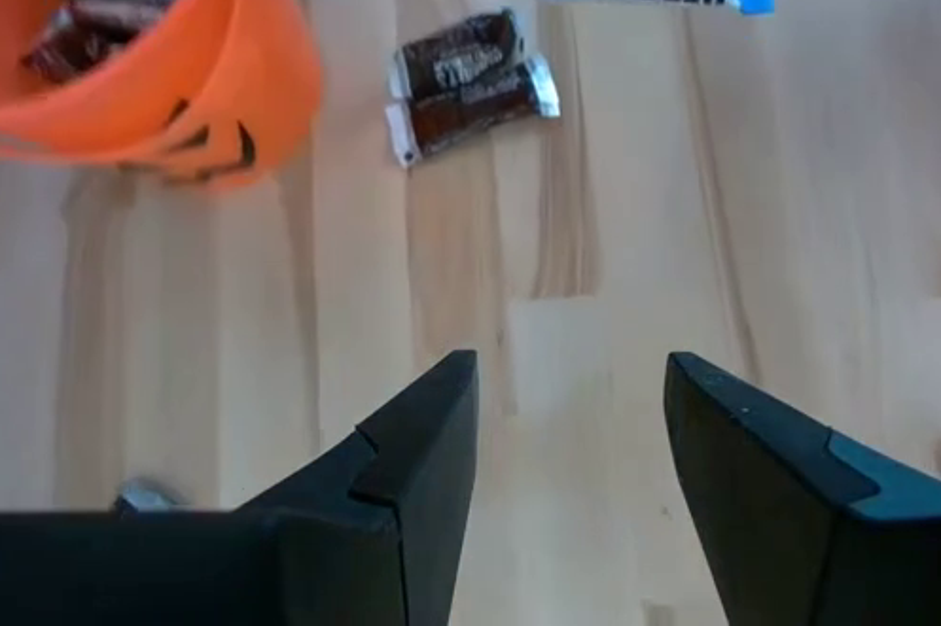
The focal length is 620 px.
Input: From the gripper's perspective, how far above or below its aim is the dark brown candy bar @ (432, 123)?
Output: up 24mm
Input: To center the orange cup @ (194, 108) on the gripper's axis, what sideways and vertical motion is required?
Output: left 128mm, up 37mm
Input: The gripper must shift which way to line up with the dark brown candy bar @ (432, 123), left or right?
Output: left
